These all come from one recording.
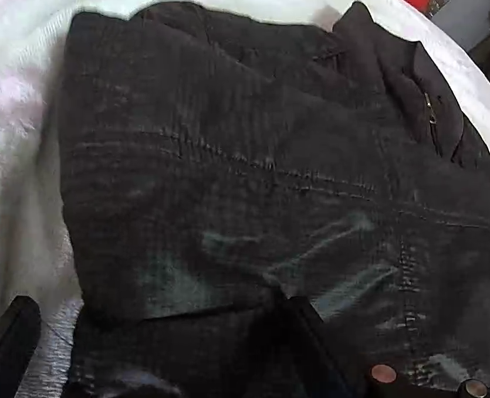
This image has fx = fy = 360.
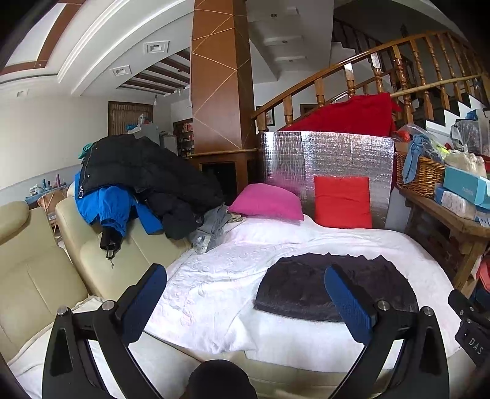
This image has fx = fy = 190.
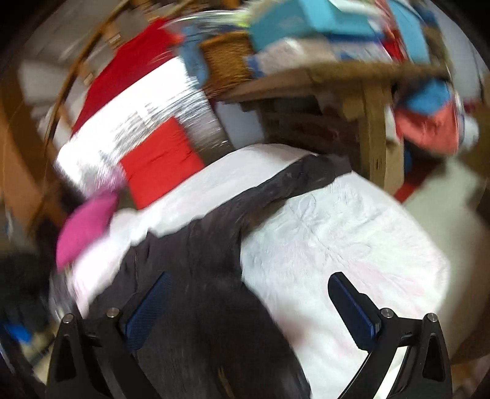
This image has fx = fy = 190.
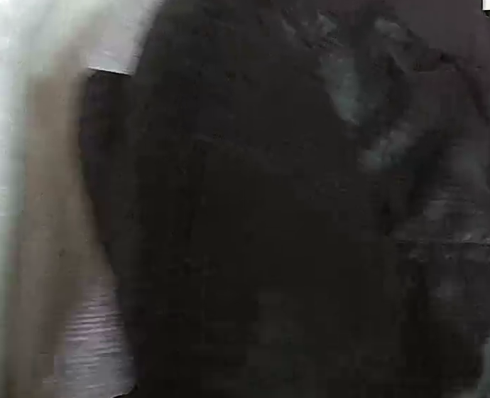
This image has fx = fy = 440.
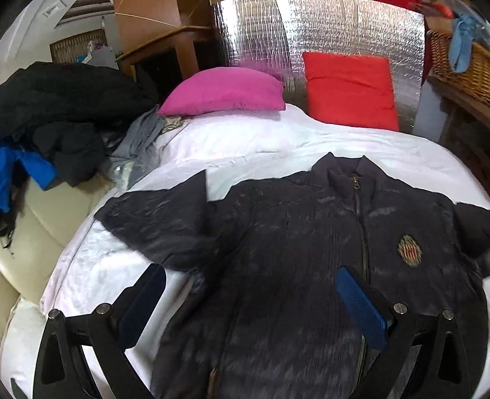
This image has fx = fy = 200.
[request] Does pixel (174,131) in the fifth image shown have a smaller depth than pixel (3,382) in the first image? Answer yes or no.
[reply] No.
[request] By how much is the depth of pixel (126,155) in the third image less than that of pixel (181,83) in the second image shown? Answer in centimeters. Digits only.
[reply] 299
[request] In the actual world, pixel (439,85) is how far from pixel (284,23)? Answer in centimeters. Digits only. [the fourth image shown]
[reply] 7
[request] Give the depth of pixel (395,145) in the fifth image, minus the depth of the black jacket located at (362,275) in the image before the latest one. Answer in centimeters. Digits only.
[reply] 38
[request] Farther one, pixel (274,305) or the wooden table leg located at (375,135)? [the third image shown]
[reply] wooden table leg located at (375,135)
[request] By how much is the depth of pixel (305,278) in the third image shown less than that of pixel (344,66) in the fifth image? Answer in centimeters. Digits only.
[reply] 39
